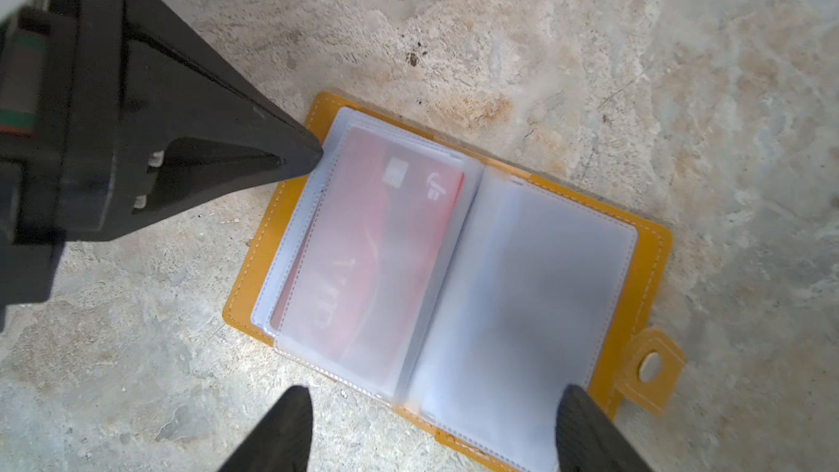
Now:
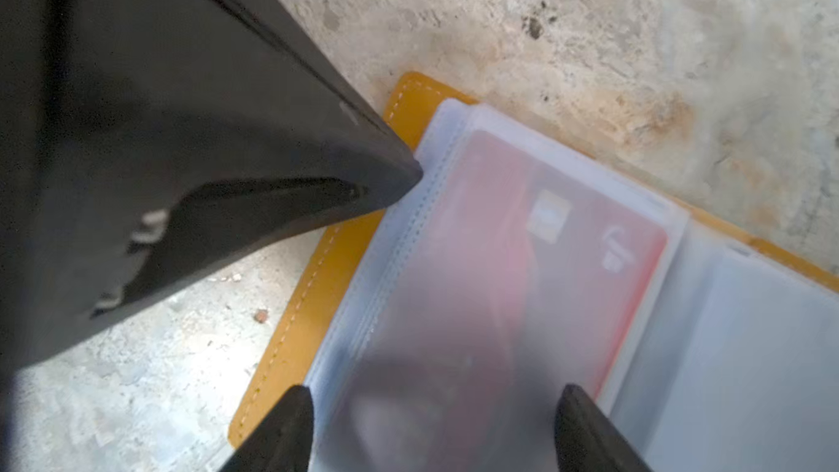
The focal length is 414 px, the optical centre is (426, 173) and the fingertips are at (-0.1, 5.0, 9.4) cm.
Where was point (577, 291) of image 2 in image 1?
[413, 213]
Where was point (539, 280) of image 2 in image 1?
[391, 209]
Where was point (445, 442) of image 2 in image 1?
[342, 309]
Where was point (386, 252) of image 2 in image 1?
[308, 201]
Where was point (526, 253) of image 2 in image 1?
[383, 195]
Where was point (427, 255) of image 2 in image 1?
[329, 201]
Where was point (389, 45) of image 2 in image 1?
[326, 75]
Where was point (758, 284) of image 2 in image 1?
[527, 200]
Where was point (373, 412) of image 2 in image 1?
[301, 296]
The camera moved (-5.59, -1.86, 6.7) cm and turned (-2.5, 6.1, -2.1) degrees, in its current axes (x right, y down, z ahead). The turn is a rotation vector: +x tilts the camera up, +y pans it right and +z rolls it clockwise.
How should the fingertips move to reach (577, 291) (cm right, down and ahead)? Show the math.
Match in image 1: (413, 213)
Lens distortion: small
Without the rotation = (413, 213) rotated by (2.5, -6.1, 2.1) degrees = (368, 194)
Parallax in x = 368 − 577 = -209 px
Pixels from centre = 368 − 426 = -58 px
Depth = (focal length × move right − pixels from centre × move ahead) ÷ parallax = (414 × (-5.59) − (-58) × 6.7) ÷ (-209) = (-2314.26 − (-388.6)) ÷ (-209) = -1925.66 ÷ (-209) = 9.2 cm
Right of the camera ≈ 3.3 cm
Down from the camera ≈ 2.4 cm
Offset = (right, down, depth) − fingertips = (3.3, 2.4, 9.2) − (-0.1, 5.0, 9.4) = (3.4, -2.6, -0.2) cm
Would the fingertips close on that exact spot? no
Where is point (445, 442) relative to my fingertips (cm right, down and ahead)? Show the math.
Match in image 1: (342, 309)
Lens distortion: small
Without the rotation = (342, 309) rotated by (2.5, -6.1, 2.1) degrees = (292, 289)
Parallax in x = 292 − 445 = -153 px
Pixels from centre = 292 − 426 = -134 px
Depth = (focal length × move right − pixels from centre × move ahead) ÷ parallax = (414 × (-5.59) − (-134) × 6.7) ÷ (-153) = (-2314.26 − (-897.8)) ÷ (-153) = -1416.46 ÷ (-153) = 9.3 cm
Right of the camera ≈ 0.4 cm
Down from the camera ≈ 5.6 cm
Offset = (right, down, depth) − fingertips = (0.4, 5.6, 9.3) − (-0.1, 5.0, 9.4) = (0.5, 0.6, -0.1) cm
Would the fingertips close on that exact spot? yes
